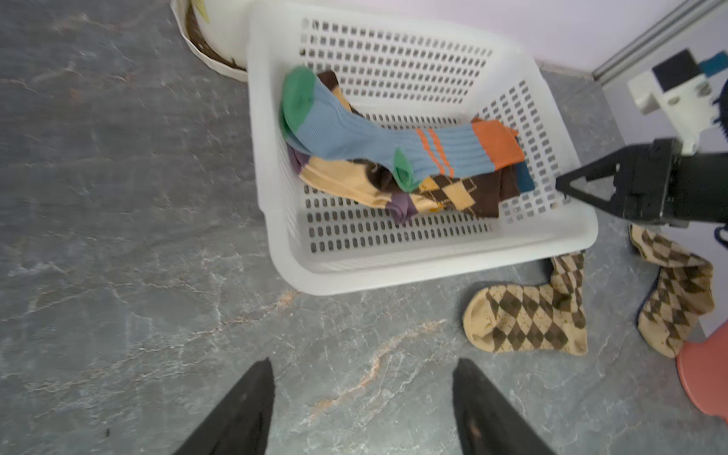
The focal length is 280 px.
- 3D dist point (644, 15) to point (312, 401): 32 inches
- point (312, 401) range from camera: 11 inches
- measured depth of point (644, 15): 21 inches
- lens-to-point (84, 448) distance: 9 inches
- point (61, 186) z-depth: 10 inches
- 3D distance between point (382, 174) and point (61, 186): 12 inches
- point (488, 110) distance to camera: 16 inches
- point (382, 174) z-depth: 13 inches
